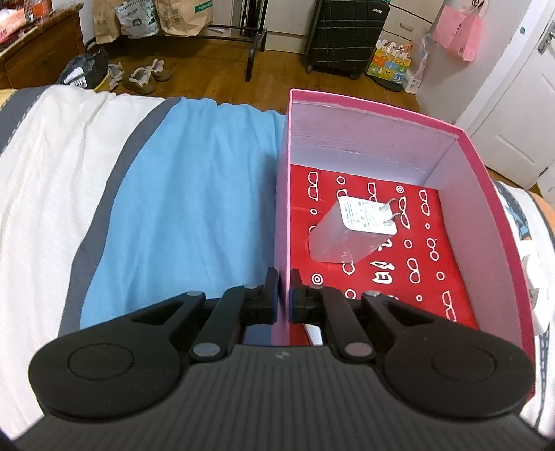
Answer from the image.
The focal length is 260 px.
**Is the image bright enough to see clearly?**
Yes, the scene is well lit and easy to make out.

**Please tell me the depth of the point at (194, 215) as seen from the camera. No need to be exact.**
0.25 m

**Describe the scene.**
A pink-rimmed open box with a red patterned bottom sits on a surface covered with blue, white and grey fabric, and a small whitish block-like object is inside it. Black gripper fingers reach in from the bottom of the view, near the box's edge. Behind are a wooden floor with shoes and bags, and a white door at the right.

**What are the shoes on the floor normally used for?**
Wearing on the feet

